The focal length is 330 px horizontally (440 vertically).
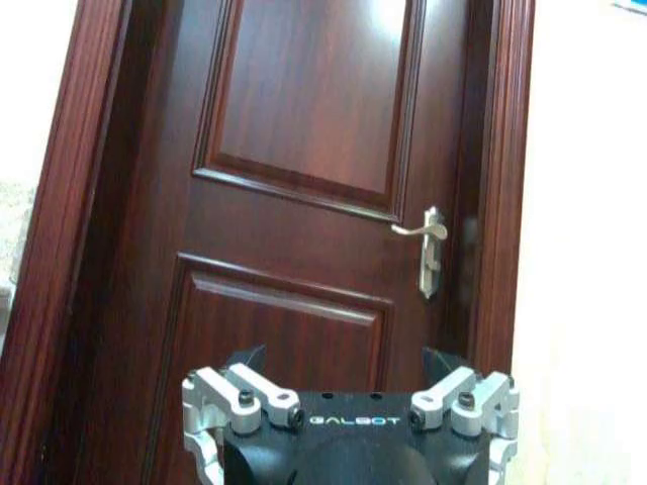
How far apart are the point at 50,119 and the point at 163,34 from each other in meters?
0.244

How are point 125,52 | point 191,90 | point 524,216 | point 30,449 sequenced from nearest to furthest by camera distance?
point 30,449
point 125,52
point 524,216
point 191,90

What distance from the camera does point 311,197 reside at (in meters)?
0.690

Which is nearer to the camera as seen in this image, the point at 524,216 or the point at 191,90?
the point at 524,216

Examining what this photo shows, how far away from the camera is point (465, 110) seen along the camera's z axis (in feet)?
2.406

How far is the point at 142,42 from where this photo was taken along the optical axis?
0.621m

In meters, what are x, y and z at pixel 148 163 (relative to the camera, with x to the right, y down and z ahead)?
(-0.363, -0.125, 0.653)

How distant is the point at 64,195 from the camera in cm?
53.0

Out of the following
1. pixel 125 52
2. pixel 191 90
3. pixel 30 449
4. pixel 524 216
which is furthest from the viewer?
pixel 191 90

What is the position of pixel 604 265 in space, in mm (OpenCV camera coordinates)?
(544, 29, 641)

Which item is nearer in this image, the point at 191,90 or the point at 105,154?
the point at 105,154

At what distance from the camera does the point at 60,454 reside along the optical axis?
1.799 ft

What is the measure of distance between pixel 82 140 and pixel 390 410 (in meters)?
0.628

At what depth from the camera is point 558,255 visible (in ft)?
2.073

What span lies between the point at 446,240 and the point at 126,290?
65.3 cm

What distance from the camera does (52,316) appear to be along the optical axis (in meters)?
0.509

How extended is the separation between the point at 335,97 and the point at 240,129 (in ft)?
0.694

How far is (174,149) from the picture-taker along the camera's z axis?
0.663 metres

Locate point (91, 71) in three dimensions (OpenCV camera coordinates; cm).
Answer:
(-40.7, -22.5, 55.5)

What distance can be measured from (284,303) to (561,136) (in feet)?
2.017

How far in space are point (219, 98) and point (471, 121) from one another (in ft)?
1.762

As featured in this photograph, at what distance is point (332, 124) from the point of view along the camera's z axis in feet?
2.329

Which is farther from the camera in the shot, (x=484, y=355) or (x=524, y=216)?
(x=524, y=216)
